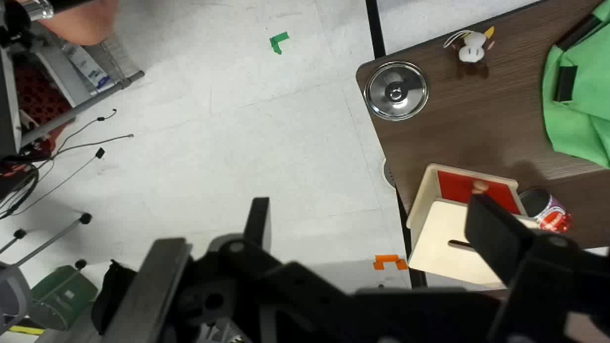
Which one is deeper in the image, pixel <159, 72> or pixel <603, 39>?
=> pixel <159, 72>
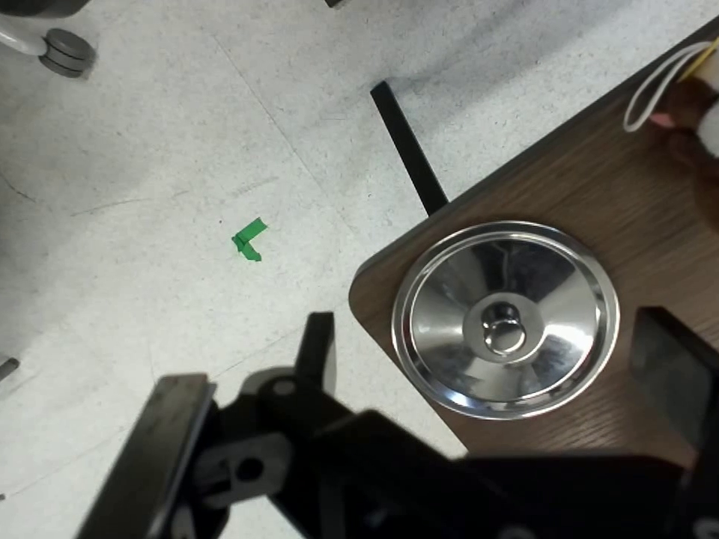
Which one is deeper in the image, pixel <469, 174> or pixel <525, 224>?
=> pixel <469, 174>
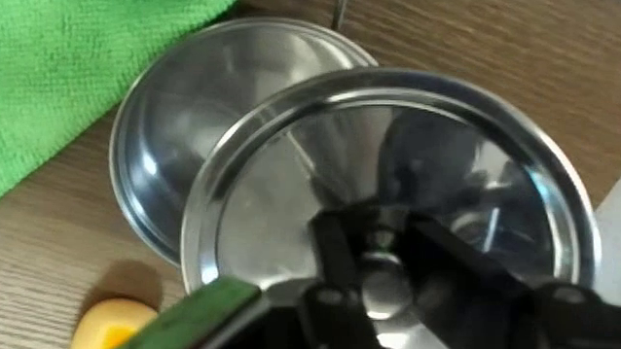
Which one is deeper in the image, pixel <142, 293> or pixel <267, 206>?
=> pixel <142, 293>
